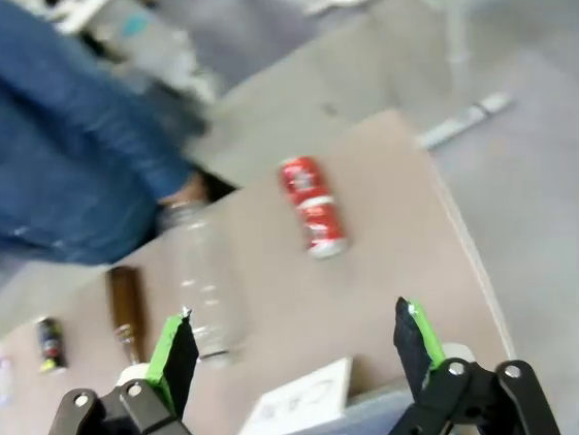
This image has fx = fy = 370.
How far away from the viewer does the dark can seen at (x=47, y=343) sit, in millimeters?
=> approximately 624 mm
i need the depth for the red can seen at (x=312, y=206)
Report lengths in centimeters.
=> approximately 46.1 cm
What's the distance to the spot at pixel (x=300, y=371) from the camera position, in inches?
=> approximately 17.8 in
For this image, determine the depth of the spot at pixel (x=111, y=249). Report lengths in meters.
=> approximately 0.701 m
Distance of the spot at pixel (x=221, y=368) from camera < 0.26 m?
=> no
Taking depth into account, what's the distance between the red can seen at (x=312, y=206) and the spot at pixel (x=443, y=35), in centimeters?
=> approximately 141.3 cm
